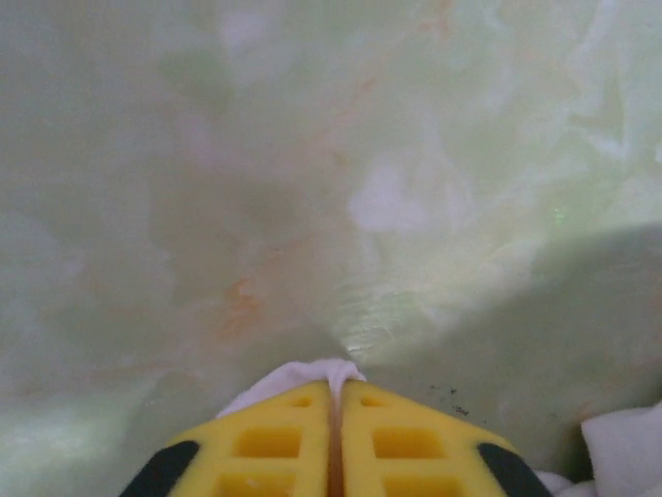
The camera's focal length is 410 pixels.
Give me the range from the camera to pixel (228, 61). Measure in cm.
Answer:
7.9
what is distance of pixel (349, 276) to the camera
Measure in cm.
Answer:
9.8
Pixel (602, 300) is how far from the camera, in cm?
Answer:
12.4
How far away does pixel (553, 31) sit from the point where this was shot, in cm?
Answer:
9.7
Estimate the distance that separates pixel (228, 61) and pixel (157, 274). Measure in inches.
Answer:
1.8
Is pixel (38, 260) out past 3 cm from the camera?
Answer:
Yep.
